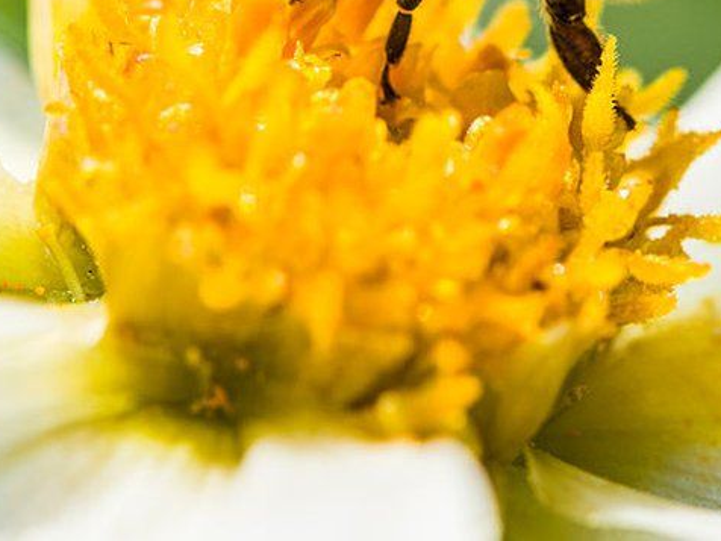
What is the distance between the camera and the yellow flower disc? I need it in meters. 0.073
